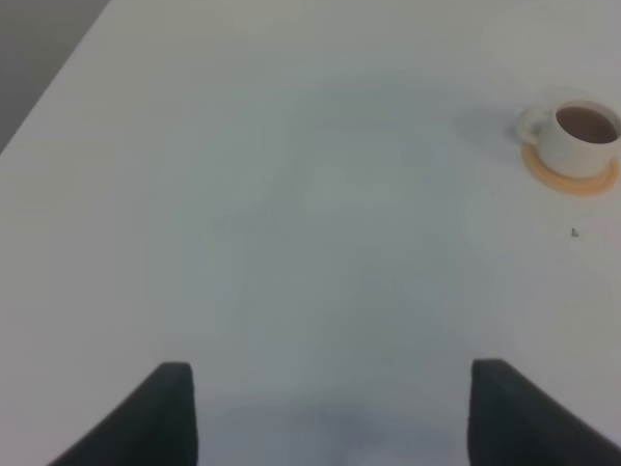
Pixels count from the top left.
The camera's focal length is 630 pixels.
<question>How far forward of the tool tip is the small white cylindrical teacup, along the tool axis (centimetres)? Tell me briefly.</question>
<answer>Close to 36.2 centimeters.</answer>
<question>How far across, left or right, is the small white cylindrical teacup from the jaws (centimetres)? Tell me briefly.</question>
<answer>I'd say 19.2 centimeters right.</answer>
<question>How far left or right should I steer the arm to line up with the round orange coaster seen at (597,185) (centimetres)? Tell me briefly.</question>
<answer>Estimate: 20.8 centimeters right.</answer>
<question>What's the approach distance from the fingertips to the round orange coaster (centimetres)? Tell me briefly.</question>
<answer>About 34.9 centimeters.</answer>
